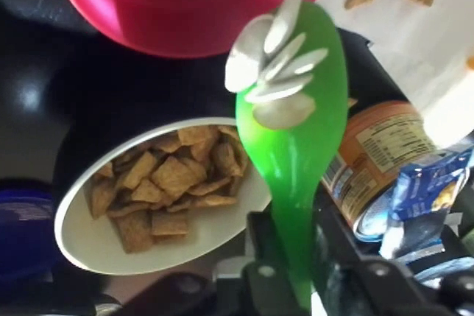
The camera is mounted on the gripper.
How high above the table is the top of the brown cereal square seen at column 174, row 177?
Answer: Its top is 1.9 in up.
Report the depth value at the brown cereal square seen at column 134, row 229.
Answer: 11.8 in or so.
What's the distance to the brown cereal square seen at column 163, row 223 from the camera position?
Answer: Looks like 11.8 in.
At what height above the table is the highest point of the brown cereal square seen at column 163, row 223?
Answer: Its top is 2.2 in up.
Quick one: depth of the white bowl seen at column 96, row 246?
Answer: About 11.4 in from the camera.
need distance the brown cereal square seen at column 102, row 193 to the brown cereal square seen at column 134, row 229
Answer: Around 1.1 in, point to point.
